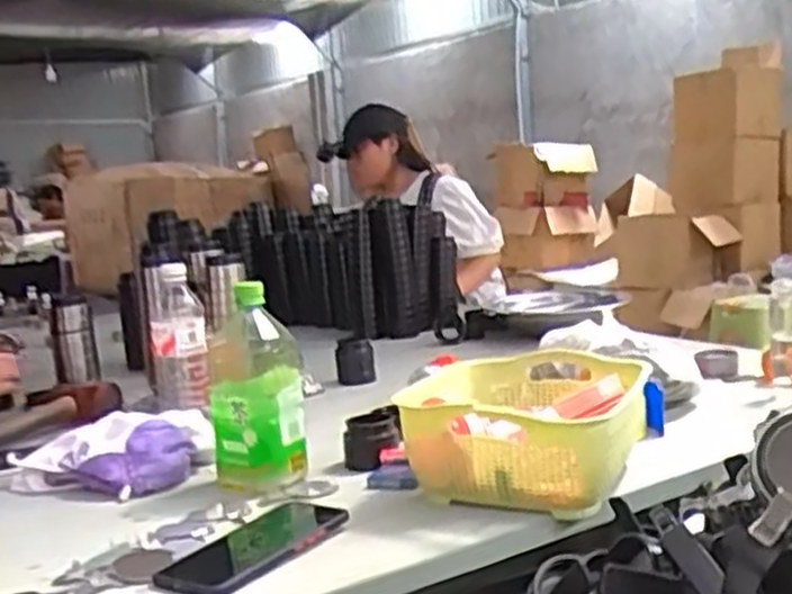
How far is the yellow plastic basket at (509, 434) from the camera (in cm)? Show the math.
Edges: (402, 430), (663, 430)
Physical size ≈ 27.3 cm
Size in pixels = 663 − 402 = 261 px
Focal length ≈ 880 px
Depth = focal length × physical size ÷ size in pixels = 880 × 27.3 ÷ 261 = 92.0 cm
